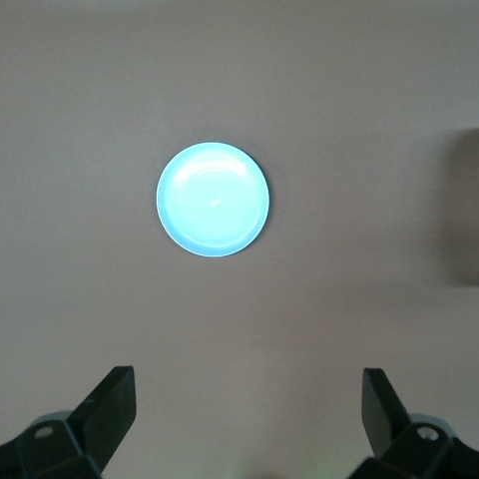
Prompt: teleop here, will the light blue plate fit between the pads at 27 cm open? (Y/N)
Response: Y

